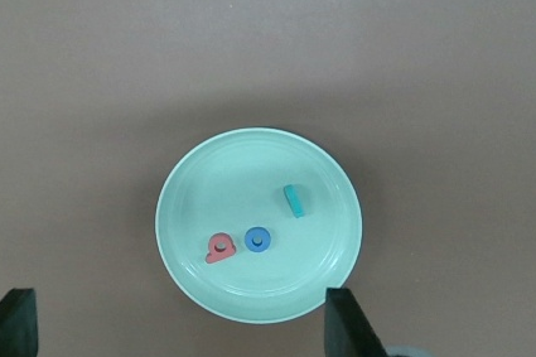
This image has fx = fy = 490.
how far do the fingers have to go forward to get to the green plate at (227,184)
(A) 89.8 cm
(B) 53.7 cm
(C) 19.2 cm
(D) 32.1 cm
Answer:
(D)
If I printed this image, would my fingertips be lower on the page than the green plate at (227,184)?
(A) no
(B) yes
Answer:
(B)
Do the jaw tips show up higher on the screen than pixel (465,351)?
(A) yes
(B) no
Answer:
(A)
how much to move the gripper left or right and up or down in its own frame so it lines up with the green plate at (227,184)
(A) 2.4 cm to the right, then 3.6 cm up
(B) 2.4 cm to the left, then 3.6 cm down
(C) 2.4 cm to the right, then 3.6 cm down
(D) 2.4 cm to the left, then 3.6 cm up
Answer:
(C)
